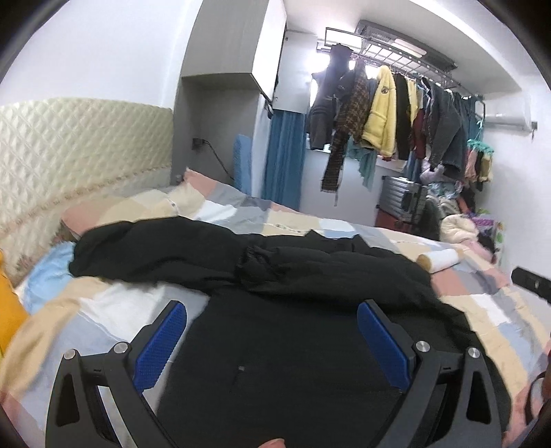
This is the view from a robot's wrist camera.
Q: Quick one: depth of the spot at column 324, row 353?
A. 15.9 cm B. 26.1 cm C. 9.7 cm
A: B
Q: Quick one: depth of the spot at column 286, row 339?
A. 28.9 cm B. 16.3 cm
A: A
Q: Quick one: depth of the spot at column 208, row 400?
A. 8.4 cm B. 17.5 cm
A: B
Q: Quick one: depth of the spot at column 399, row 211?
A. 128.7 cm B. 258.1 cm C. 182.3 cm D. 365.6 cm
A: C
